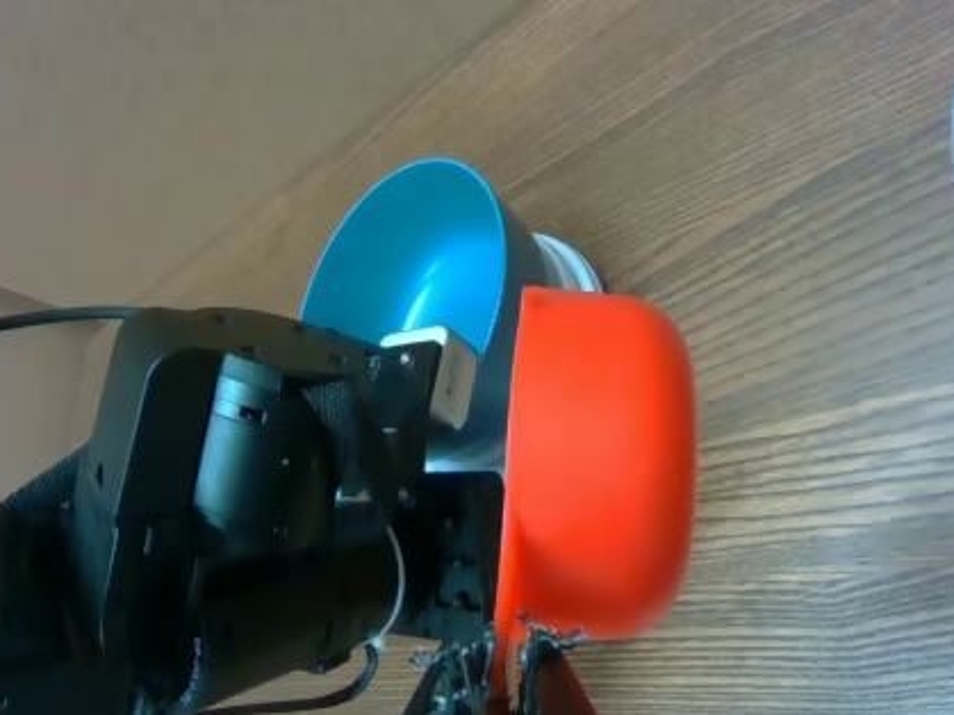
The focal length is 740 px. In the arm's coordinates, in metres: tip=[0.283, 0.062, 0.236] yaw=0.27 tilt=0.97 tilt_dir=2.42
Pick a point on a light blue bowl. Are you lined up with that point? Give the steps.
Light blue bowl: at (431, 253)
Where the gripper would land if it went straight down: (934, 671)
Offset right in the image ≈ -0.232 m
Offset up in the image ≈ 0.239 m
Image right, in the arm's axes = (cos(yaw), sin(yaw)) = (cos(0.27), sin(0.27)) = (0.964, 0.267)
Image up, in the arm's axes = (-sin(yaw), cos(yaw)) = (-0.267, 0.964)
Move = offset right × image right + offset up × image up = -0.232 × (0.964, 0.267) + 0.239 × (-0.267, 0.964) = (-0.287, 0.168) m
Goal = tip + move = (0.283, 0.062) + (-0.287, 0.168) = (-0.004, 0.230) m
Distance to move = √((-0.287)² + 0.168²) = 0.333 m
Lined up (within 0.02 m)? 0.333 ≥ 0.02, so no
